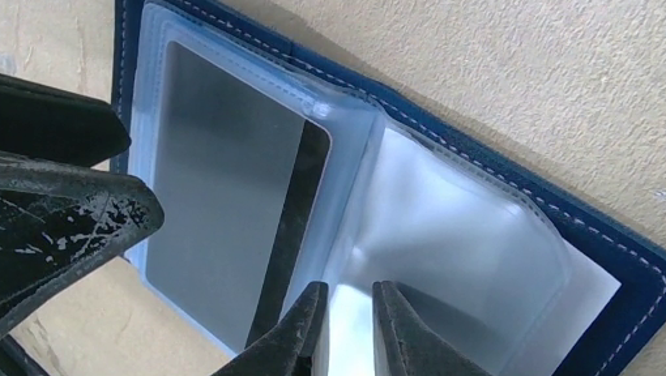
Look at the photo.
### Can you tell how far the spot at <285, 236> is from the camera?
Roughly 147 mm.

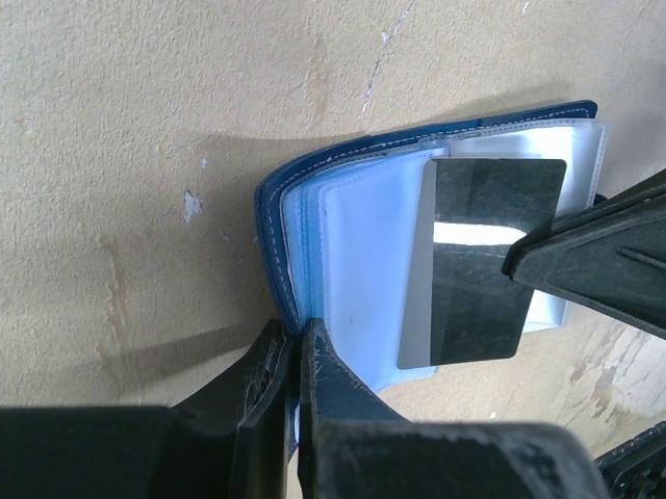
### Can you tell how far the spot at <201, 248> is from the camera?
Roughly 129 mm.

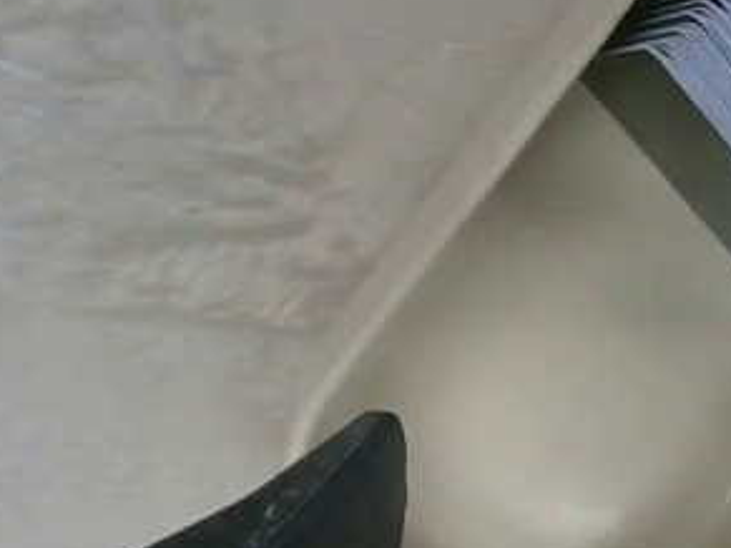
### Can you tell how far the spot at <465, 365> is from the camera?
Roughly 229 mm.

